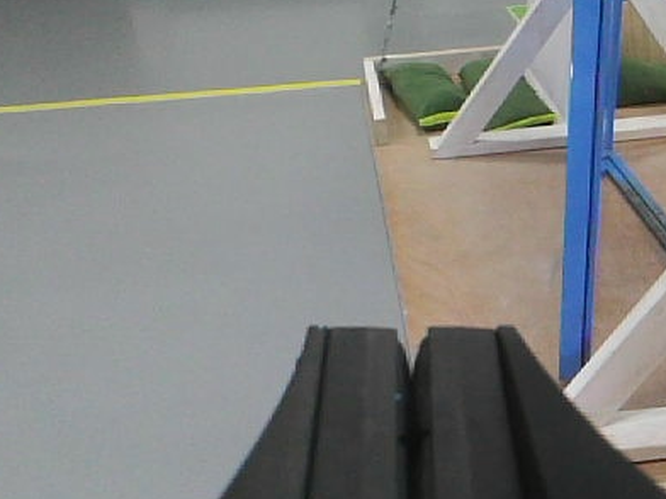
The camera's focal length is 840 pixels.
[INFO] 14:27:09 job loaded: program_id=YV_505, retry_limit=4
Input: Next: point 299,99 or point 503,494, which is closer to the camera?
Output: Point 503,494.
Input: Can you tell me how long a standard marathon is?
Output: A standard marathon is about 42.195 kilometers, or roughly 26.2 miles.
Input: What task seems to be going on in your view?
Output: No clear task is visible; the dark gripper is just pointed toward the floor with nothing evident in its grasp.
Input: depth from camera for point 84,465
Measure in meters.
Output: 1.5 metres.
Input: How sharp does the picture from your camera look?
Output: The picture is a bit soft and grainy, though the main shapes are still clear.
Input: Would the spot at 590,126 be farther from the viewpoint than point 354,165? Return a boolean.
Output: False
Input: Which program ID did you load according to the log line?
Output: The log line says the loaded program ID is YV_505.
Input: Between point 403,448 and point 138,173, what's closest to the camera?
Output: Point 403,448.
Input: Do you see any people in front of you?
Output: No, nobody is visible.
